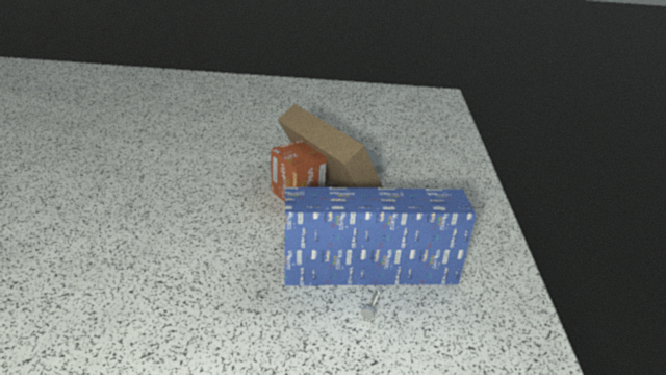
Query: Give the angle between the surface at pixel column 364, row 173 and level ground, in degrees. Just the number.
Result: 90
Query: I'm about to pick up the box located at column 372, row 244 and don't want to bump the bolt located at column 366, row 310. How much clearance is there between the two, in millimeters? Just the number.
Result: 15
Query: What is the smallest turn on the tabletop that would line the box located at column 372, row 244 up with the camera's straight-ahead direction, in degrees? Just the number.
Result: 84
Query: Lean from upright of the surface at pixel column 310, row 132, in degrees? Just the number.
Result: 59
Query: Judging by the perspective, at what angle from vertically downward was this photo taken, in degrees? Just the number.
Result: 58
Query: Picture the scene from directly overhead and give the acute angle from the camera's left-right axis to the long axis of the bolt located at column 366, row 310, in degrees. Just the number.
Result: 68
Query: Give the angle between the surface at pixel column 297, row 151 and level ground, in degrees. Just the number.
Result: 0
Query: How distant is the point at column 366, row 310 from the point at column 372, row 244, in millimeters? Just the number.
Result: 69
